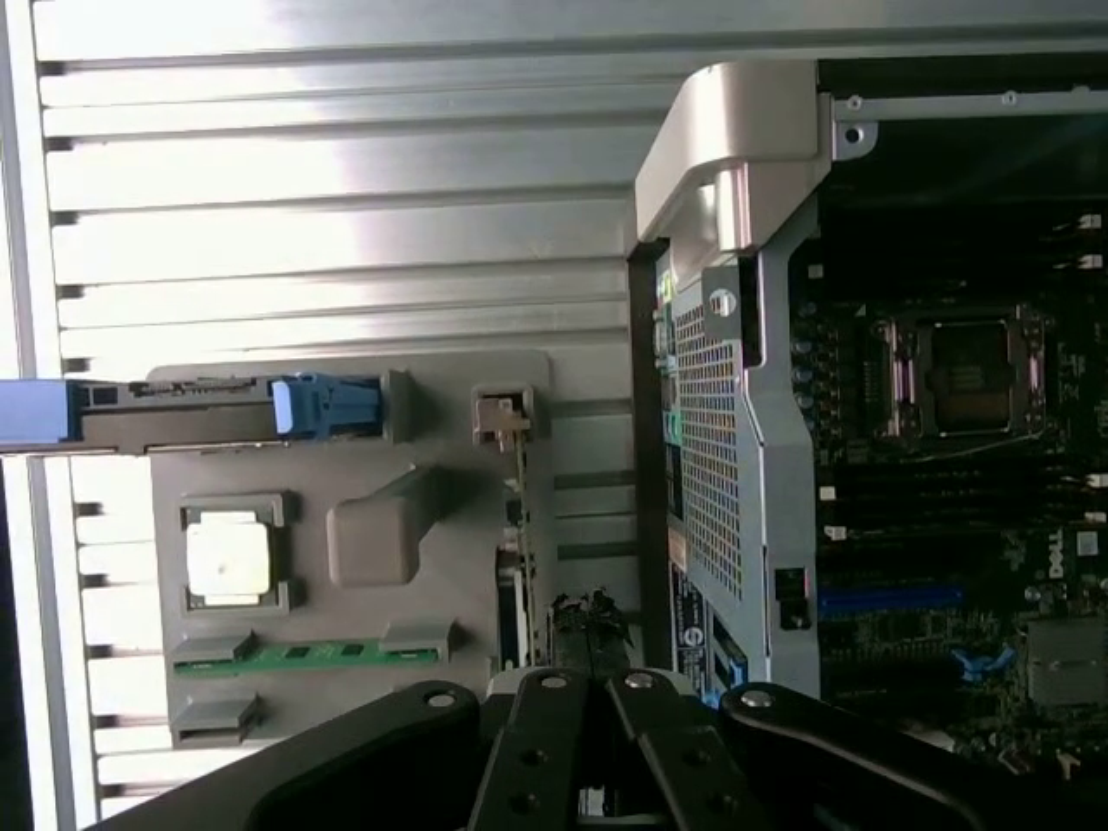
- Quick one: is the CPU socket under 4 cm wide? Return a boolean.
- False
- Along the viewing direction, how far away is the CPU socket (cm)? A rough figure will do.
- 36 cm.
